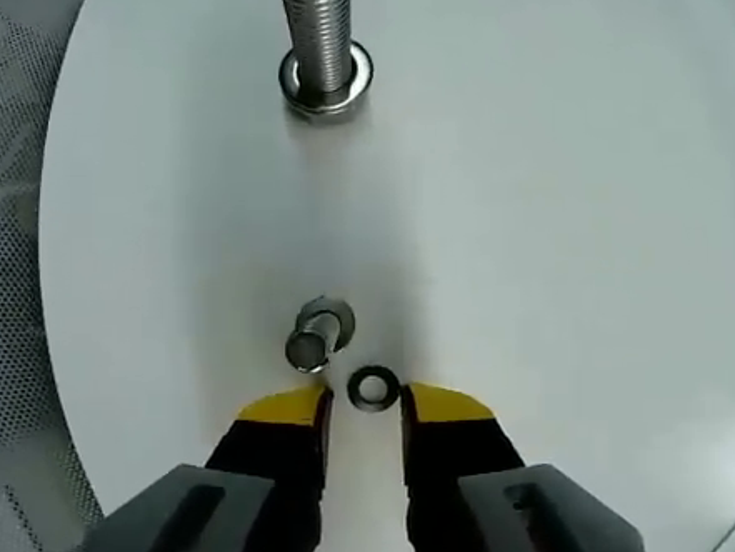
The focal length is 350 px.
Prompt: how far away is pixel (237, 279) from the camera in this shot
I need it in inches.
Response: Roughly 5.0 inches from the viewpoint.

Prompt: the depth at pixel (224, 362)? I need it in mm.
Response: 125 millimeters or so.

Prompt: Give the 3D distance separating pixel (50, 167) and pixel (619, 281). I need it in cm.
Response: It's about 28.9 centimeters.

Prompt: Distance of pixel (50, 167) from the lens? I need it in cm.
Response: It's 12.3 centimeters away.

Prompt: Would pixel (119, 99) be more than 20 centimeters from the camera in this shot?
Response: nope

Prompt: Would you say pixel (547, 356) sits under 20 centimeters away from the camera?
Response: yep

